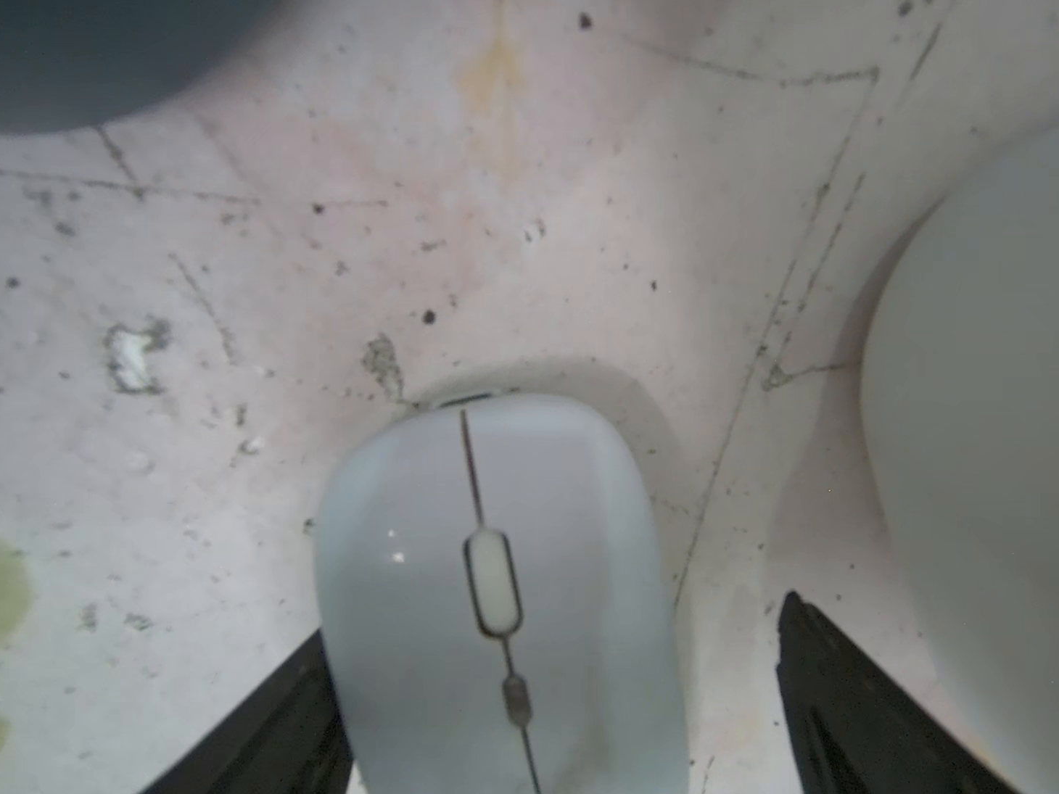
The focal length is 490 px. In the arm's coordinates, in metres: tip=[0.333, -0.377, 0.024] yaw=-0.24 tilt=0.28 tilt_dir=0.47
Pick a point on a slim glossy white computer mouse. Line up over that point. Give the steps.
Slim glossy white computer mouse: at (491, 599)
Going straight down, the gripper lands at: (575, 636)
Gap right in the image ~ -0.016 m
Gap up in the image ~ 0.022 m
Image right, in the arm's axes = (cos(yaw), sin(yaw)) = (cos(-0.24), sin(-0.24)) = (0.971, -0.238)
Image up, in the arm's axes = (-sin(yaw), cos(yaw)) = (0.238, 0.971)
Move = gap right * image right + gap up * image up = -0.016 * (0.971, -0.238) + 0.022 * (0.238, 0.971) = (-0.010, 0.025) m
Target = tip + move = (0.333, -0.377) + (-0.010, 0.025) = (0.323, -0.352) m
Length of the move = sqrt((-0.010)**2 + 0.025**2) = 0.027 m
Lined up to begin with (within 0.02 m)? 0.027 >= 0.02, so no
